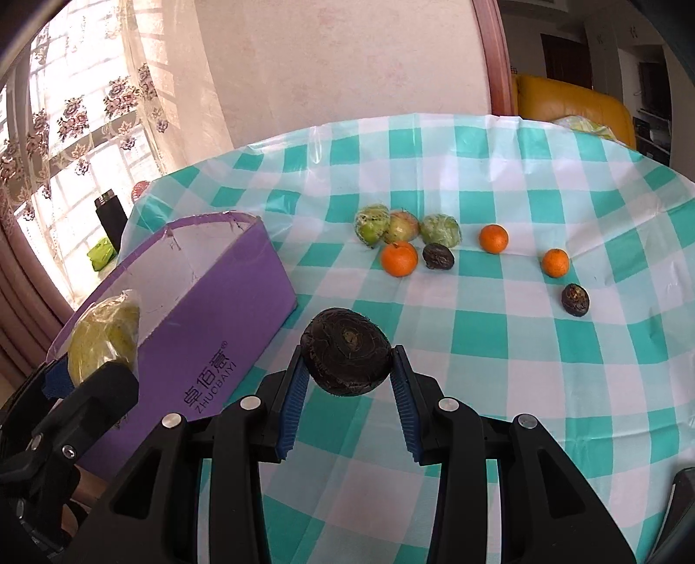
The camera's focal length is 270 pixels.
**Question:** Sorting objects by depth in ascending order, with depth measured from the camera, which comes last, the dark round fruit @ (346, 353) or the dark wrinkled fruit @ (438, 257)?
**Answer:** the dark wrinkled fruit

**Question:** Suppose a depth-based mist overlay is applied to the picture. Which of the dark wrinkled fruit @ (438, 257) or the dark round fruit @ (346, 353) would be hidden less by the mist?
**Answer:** the dark round fruit

